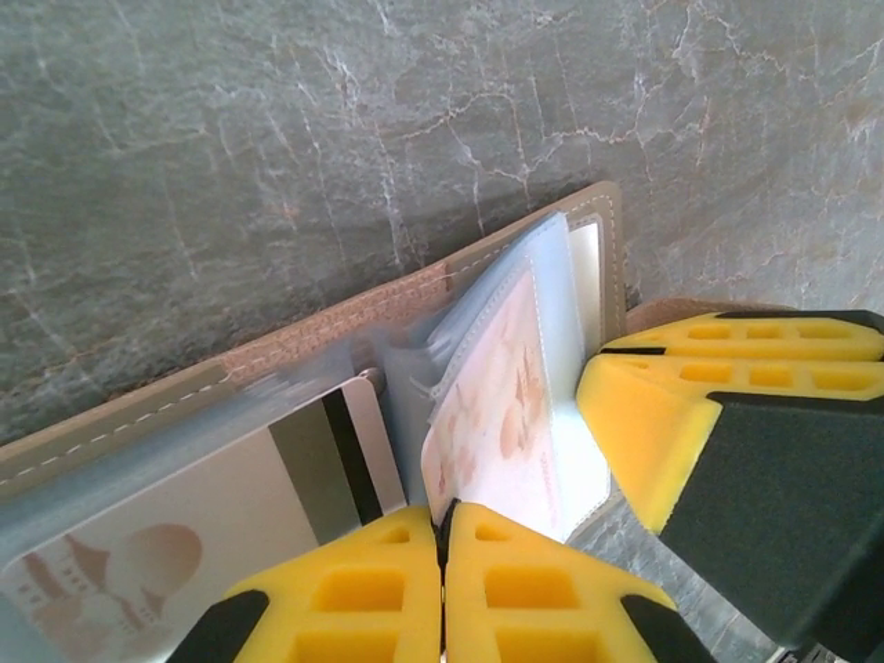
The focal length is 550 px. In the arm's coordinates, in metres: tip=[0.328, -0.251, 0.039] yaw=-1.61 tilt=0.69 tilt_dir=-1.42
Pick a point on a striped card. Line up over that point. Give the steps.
Striped card: at (207, 504)
Going straight down, the gripper lands at: (395, 495)
Offset right in the image ≈ -0.034 m
Offset up in the image ≈ 0.014 m
Image right, in the arm's axes = (cos(yaw), sin(yaw)) = (cos(-1.61), sin(-1.61)) = (-0.039, -0.999)
Image up, in the arm's axes = (-sin(yaw), cos(yaw)) = (0.999, -0.039)
Move = offset right × image right + offset up × image up = -0.034 × (-0.039, -0.999) + 0.014 × (0.999, -0.039) = (0.015, 0.033) m
Goal = tip + move = (0.328, -0.251) + (0.015, 0.033) = (0.343, -0.218) m
Length of the move = √(0.015² + 0.033²) = 0.036 m
Lined up to begin with (within 0.02 m)? 0.036 ≥ 0.02, so no
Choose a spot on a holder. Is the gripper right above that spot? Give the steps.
Holder: at (166, 394)
Going straight down, the gripper lands at: (395, 495)
Offset right in the image ≈ -0.034 m
Offset up in the image ≈ 0.028 m
Image right, in the arm's axes = (cos(yaw), sin(yaw)) = (cos(-1.61), sin(-1.61)) = (-0.039, -0.999)
Image up, in the arm's axes = (-sin(yaw), cos(yaw)) = (0.999, -0.039)
Move = offset right × image right + offset up × image up = -0.034 × (-0.039, -0.999) + 0.028 × (0.999, -0.039) = (0.029, 0.033) m
Goal = tip + move = (0.328, -0.251) + (0.029, 0.033) = (0.357, -0.218) m
Length of the move = √(0.029² + 0.033²) = 0.044 m
Lined up (within 0.02 m)? 0.044 ≥ 0.02, so no
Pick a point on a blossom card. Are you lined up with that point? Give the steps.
Blossom card: at (497, 401)
Going straight down, the gripper lands at: (395, 495)
Offset right in the image ≈ 0.025 m
Offset up in the image ≈ 0.013 m
Image right, in the arm's axes = (cos(yaw), sin(yaw)) = (cos(-1.61), sin(-1.61)) = (-0.039, -0.999)
Image up, in the arm's axes = (-sin(yaw), cos(yaw)) = (0.999, -0.039)
Move = offset right × image right + offset up × image up = 0.025 × (-0.039, -0.999) + 0.013 × (0.999, -0.039) = (0.012, -0.025) m
Goal = tip + move = (0.328, -0.251) + (0.012, -0.025) = (0.340, -0.276) m
Length of the move = √(0.012² + (-0.025)²) = 0.028 m
Lined up (within 0.02 m)? 0.028 ≥ 0.02, so no
